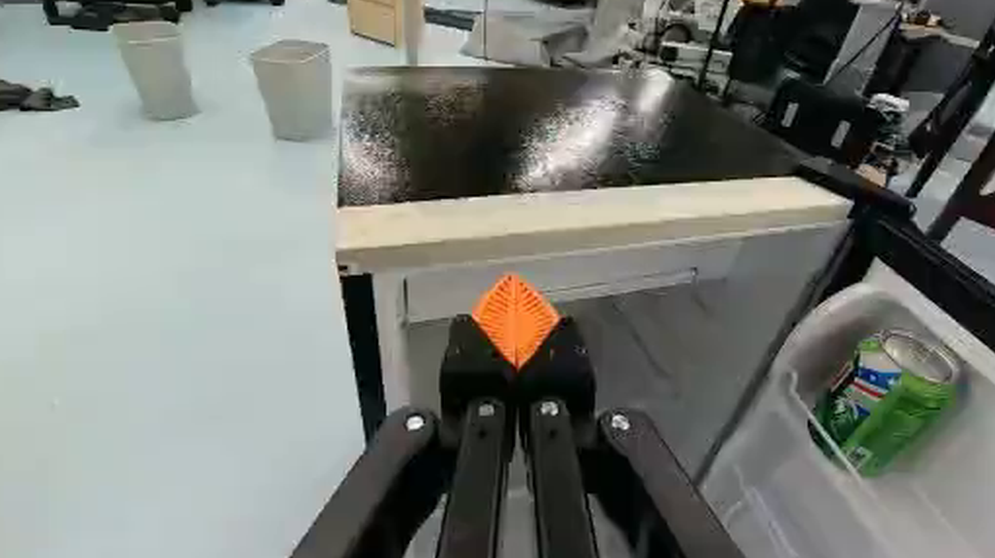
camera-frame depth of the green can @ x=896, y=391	33.5 centimeters
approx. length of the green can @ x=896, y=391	10.7 centimeters
